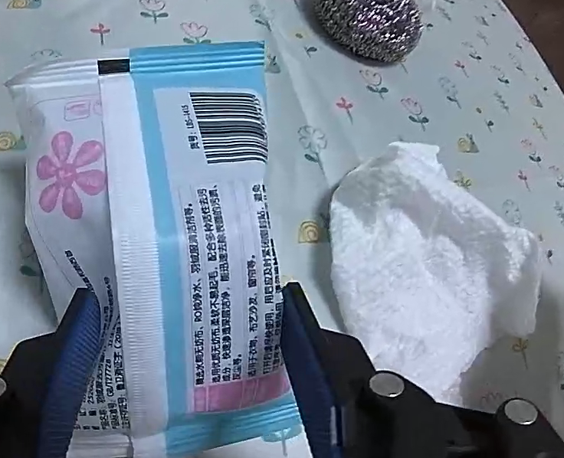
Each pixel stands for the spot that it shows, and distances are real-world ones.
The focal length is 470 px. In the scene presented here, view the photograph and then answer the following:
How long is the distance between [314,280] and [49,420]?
0.136m

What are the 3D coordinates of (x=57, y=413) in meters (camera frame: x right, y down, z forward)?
(-0.039, 0.035, 0.075)

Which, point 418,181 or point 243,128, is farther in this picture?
point 418,181

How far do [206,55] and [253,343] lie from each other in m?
0.084

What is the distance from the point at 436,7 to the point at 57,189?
364mm

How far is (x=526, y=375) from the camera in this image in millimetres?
216

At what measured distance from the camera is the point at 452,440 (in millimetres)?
74

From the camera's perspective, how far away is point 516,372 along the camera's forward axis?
215 millimetres

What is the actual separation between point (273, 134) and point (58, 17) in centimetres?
13.1

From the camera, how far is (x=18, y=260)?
5.98 inches

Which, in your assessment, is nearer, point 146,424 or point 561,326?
point 146,424

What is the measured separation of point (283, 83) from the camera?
0.242 metres

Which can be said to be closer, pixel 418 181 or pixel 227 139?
pixel 227 139

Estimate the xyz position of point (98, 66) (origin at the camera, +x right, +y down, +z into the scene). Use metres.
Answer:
(-0.051, -0.046, 0.120)

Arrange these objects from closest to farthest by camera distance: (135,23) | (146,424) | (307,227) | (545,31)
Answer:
(146,424)
(307,227)
(135,23)
(545,31)

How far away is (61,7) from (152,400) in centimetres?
21.2

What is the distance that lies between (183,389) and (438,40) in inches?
12.66

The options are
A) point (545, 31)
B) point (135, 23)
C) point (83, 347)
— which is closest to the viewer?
point (83, 347)

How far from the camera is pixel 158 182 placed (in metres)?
0.110

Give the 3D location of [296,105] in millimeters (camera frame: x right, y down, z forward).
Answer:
(9, -63, 238)

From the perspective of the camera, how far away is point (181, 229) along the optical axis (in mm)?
107

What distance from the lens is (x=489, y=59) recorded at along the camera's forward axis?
353 mm

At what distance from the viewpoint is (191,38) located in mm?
235
